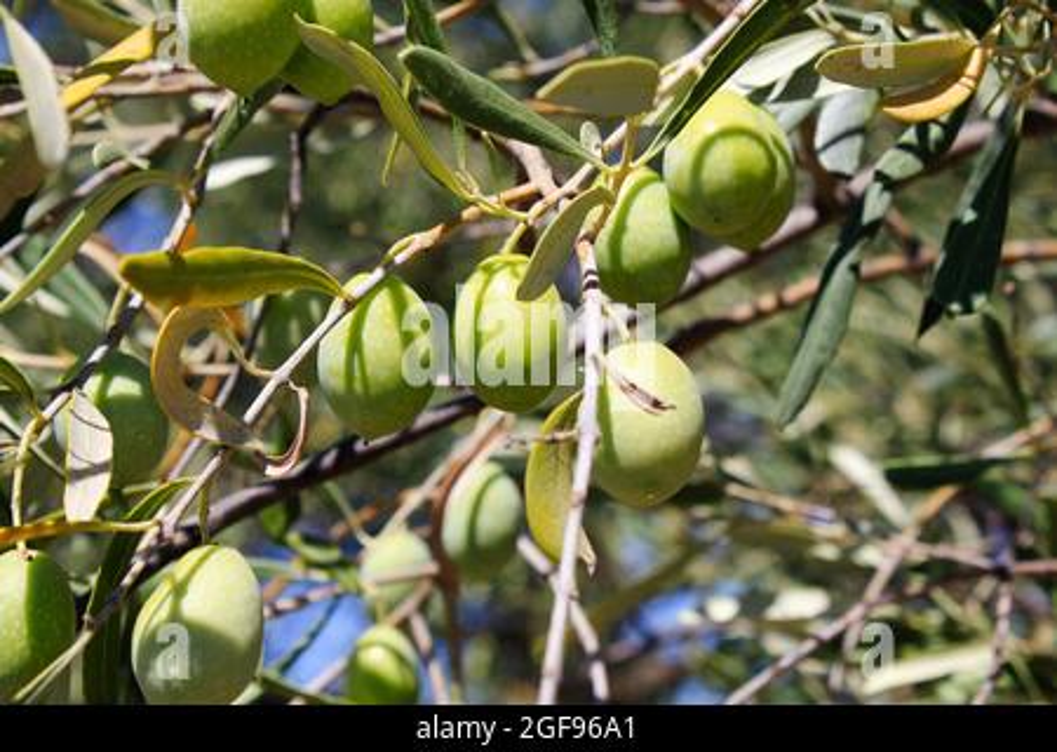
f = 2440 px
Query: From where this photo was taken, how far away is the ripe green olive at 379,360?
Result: Depth: 33.8cm.
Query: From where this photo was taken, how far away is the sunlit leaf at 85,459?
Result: Depth: 34.8cm.
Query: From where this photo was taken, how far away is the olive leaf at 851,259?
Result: Depth: 42.1cm.
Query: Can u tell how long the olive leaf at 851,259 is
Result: Probably 6.3cm.
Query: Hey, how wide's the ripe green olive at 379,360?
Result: Looks like 1.6cm.
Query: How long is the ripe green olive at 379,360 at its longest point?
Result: I'd guess 2.2cm.
